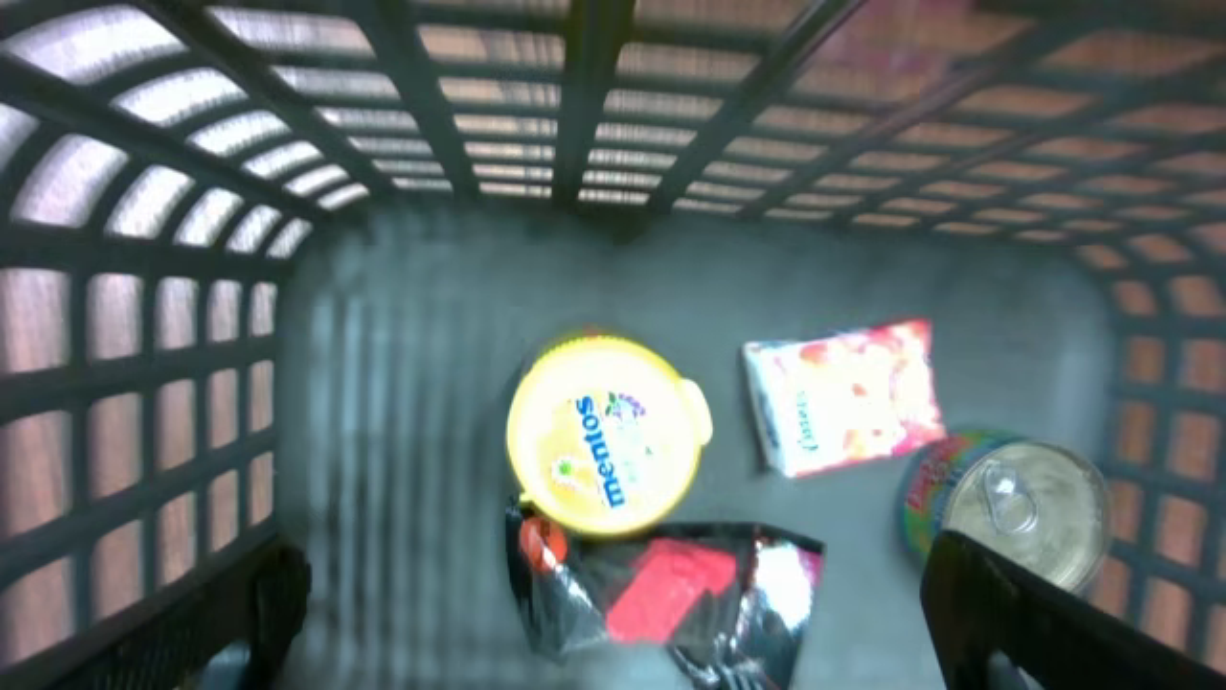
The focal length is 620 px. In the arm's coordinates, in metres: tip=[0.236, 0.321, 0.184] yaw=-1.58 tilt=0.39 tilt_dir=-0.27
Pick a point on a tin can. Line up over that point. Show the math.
Tin can: pixel (1002, 487)
Going straight down, the gripper lands at: (580, 446)
Gap right in the picture ≈ 0.179 m
Gap up in the picture ≈ -0.035 m
Picture right, in the arm's axes = (cos(yaw), sin(yaw)) = (cos(-1.58), sin(-1.58)) = (-0.009, -1.000)
Picture up, in the arm's axes = (-sin(yaw), cos(yaw)) = (1.000, -0.009)
Move = gap right * picture right + gap up * picture up = 0.179 * (-0.009, -1.000) + (-0.035) * (1.000, -0.009) = (-0.037, -0.179) m
New position = tip + move = (0.236, 0.321) + (-0.037, -0.179) = (0.199, 0.142) m
Distance to move = sqrt((-0.037)^2 + (-0.179)^2) = 0.183 m
Lined up already (within 0.02 m)? 0.183 >= 0.02, so no
